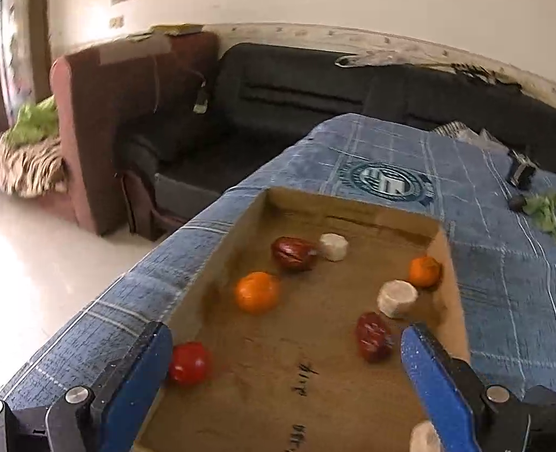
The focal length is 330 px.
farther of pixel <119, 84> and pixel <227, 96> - pixel <227, 96>
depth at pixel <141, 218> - 1.50 metres
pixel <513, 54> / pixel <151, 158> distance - 1.76 metres
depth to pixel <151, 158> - 1.30 metres
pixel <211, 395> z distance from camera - 0.20 metres
